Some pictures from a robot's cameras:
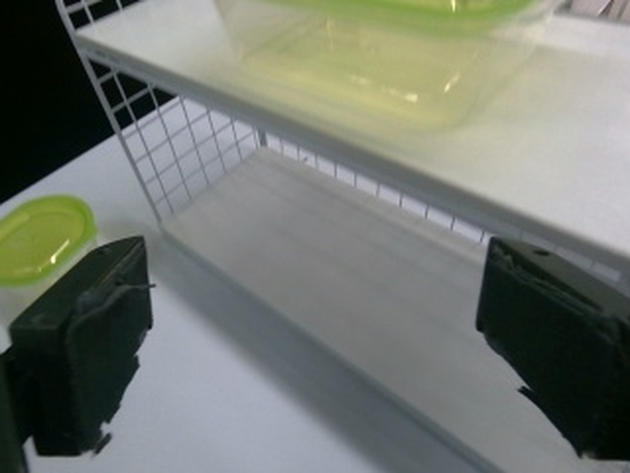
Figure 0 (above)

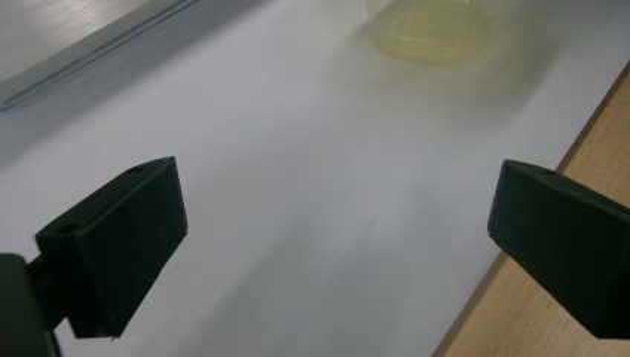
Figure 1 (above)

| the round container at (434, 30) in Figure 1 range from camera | 198 mm |
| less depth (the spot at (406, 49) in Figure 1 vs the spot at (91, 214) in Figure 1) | the spot at (91, 214) in Figure 1 |
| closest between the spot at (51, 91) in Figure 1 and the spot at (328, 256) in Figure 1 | the spot at (328, 256) in Figure 1 |
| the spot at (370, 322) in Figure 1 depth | 115 mm |
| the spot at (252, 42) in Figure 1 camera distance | 206 mm |
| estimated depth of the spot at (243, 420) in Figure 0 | 298 mm |
